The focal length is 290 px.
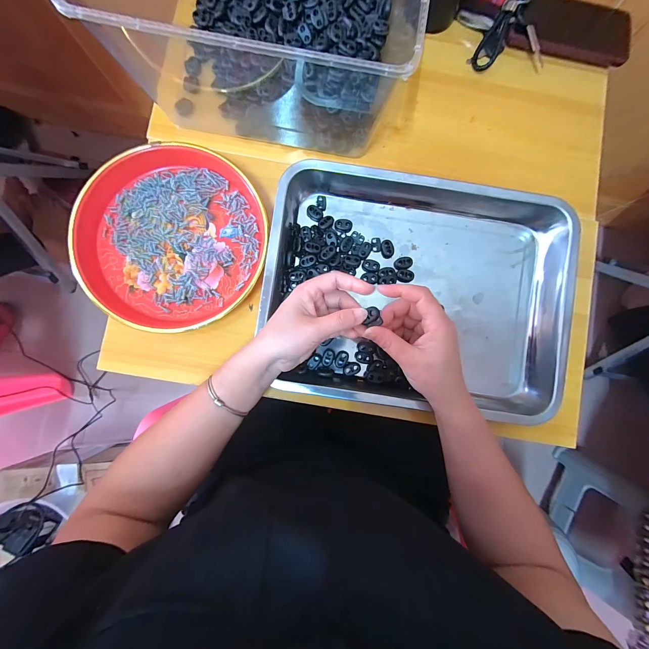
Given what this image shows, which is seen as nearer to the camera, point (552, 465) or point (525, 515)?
point (525, 515)

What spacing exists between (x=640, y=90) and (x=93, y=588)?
42.07 inches

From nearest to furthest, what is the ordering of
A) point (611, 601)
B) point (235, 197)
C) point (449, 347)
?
1. point (449, 347)
2. point (235, 197)
3. point (611, 601)

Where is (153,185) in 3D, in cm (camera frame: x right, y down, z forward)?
(-21.5, -17.5, 36.4)

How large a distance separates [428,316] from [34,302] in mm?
1146

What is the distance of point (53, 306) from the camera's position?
866mm

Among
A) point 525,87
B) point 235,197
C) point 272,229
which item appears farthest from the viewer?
point 525,87

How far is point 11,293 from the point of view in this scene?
33.89 inches

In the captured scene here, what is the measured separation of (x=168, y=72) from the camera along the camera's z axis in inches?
15.29

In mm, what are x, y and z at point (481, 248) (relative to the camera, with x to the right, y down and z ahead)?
(203, -98, 373)

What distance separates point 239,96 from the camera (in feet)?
1.243

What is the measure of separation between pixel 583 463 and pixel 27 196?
1.857 m

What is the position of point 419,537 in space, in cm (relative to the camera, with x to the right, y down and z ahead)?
(11.4, 25.4, 34.5)

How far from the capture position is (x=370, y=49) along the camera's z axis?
371 mm

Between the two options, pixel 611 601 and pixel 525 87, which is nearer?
pixel 525 87

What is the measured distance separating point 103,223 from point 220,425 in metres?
0.293

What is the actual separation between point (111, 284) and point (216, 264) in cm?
12.7

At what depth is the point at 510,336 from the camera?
37.1 centimetres

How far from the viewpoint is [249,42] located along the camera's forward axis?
0.241 metres

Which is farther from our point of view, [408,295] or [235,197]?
[235,197]

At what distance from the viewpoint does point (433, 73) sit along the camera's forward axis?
0.415 meters

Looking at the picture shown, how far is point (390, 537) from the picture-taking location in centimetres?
35.5

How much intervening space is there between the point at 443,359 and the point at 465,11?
52.6 cm
